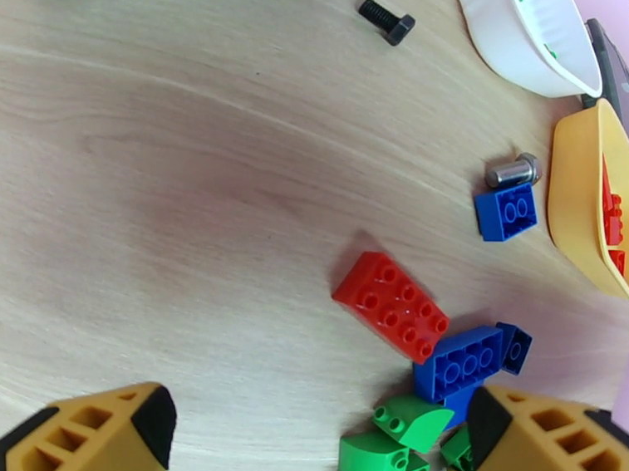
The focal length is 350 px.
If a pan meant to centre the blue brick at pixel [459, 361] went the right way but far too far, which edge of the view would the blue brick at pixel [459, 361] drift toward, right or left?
left
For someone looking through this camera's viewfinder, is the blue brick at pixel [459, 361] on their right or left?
right
